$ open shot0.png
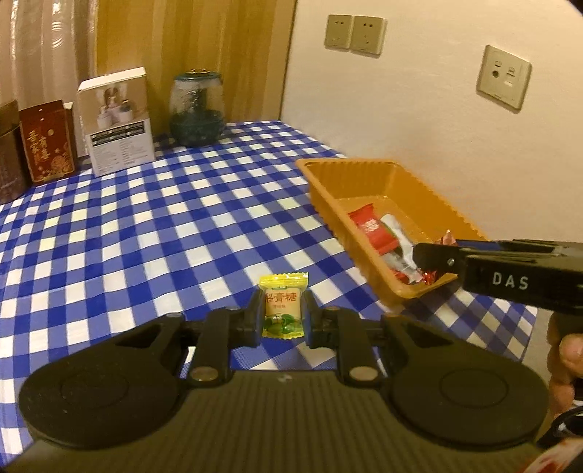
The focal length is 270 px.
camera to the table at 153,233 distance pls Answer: 13.4 inches.
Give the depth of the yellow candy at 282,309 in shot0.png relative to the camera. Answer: 5.7 inches.
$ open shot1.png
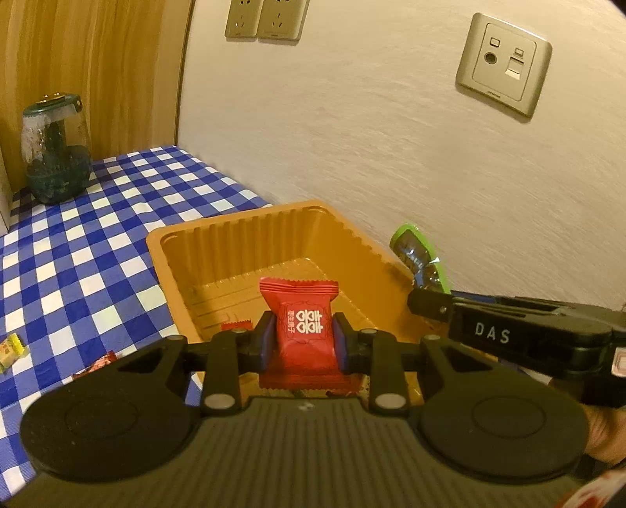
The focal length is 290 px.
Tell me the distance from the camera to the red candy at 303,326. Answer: 5.7 inches.
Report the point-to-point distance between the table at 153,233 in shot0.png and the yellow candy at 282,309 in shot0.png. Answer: 10.5 inches.
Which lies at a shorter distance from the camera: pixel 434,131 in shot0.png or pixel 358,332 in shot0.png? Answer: Pixel 358,332 in shot0.png.
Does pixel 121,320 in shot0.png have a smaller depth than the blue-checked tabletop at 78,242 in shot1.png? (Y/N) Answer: Y.
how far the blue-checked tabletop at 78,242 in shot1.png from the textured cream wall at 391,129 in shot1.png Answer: 16.1 inches.
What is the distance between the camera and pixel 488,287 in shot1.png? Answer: 11.0 inches.
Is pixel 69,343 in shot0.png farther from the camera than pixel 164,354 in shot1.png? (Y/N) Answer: Y.
